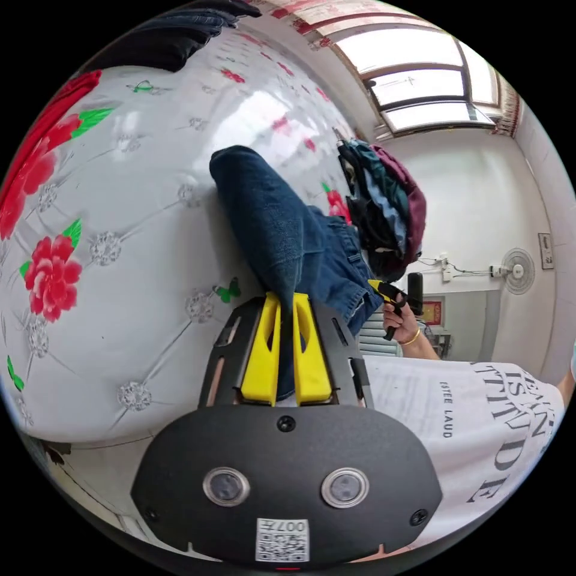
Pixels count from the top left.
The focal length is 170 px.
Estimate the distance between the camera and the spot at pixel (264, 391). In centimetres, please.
6.1 cm.
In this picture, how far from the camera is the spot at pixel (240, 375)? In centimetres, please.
6.6 cm.
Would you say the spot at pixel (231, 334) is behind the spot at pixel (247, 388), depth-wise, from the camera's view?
Yes.
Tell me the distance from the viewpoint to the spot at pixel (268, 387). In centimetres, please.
6.3 cm.
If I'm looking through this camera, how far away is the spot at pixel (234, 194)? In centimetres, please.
11.0 cm.
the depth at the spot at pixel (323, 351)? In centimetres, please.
7.8 cm.
